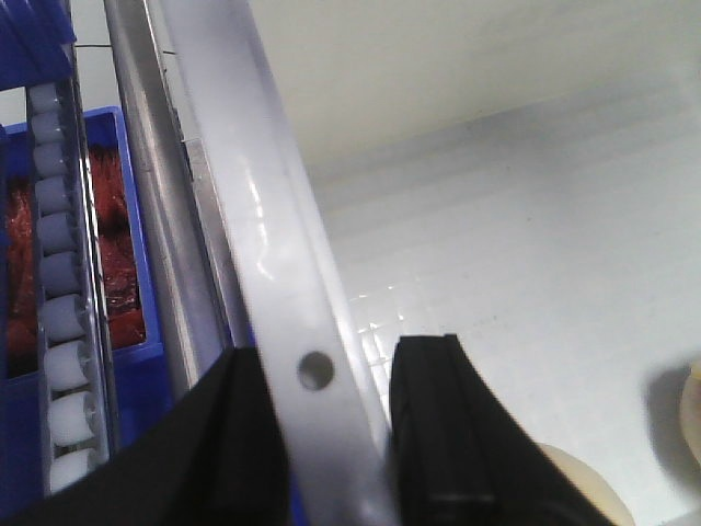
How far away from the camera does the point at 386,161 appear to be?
1.124 feet

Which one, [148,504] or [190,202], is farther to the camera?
[190,202]

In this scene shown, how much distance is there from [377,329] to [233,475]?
234 millimetres

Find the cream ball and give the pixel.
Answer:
(590, 486)

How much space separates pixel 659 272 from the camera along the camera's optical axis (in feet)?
1.10

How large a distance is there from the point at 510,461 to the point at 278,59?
7.50 inches

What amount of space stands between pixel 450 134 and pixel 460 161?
2.0 cm

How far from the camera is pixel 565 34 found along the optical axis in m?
0.30

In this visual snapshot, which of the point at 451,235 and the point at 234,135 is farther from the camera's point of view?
the point at 451,235

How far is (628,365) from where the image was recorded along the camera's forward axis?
0.32 meters

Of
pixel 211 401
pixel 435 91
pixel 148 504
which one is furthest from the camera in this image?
pixel 435 91

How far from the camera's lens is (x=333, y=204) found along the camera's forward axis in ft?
1.09

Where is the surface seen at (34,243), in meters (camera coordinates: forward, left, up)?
(0.408, 0.223, -0.004)

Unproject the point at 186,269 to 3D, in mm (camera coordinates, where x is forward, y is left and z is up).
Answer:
(341, 92, -19)

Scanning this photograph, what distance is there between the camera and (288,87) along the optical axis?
0.817ft

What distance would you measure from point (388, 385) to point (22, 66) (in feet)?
1.26

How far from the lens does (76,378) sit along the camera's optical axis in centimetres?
35.3

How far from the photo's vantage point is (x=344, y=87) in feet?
0.88
